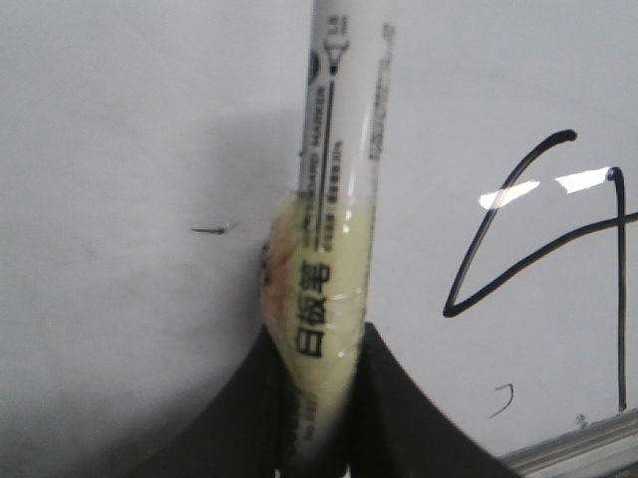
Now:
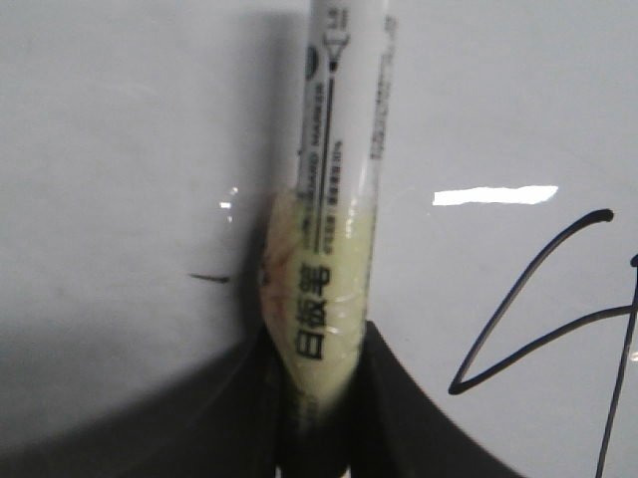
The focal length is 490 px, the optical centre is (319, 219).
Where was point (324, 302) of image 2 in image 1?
moved
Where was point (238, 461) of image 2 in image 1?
on the gripper
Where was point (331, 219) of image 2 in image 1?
moved
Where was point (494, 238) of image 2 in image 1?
[460, 169]
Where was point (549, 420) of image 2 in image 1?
[555, 336]
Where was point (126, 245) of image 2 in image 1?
[138, 209]
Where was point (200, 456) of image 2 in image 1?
on the gripper
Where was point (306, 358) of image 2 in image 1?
moved
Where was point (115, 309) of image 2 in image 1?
[138, 262]
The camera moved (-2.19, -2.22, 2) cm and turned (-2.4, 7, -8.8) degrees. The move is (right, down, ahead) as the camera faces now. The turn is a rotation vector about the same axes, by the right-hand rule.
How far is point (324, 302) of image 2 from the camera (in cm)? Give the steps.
In image 1: it moved, so can't triangulate
Depth by eye: about 9.5 cm
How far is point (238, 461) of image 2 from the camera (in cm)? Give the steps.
In image 1: it moves with the camera, so can't triangulate
Depth by eye: about 6.3 cm
